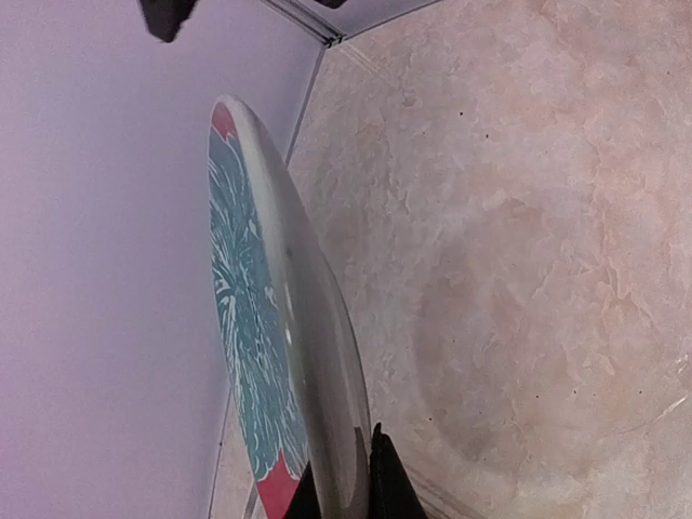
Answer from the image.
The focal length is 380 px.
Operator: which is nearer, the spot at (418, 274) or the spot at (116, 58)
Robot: the spot at (418, 274)
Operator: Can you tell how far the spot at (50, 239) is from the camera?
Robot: ~15.8 inches
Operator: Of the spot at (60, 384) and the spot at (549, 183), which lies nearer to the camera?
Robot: the spot at (549, 183)
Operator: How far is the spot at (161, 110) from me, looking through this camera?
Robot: ~19.4 inches
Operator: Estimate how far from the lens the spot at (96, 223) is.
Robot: ~17.5 inches
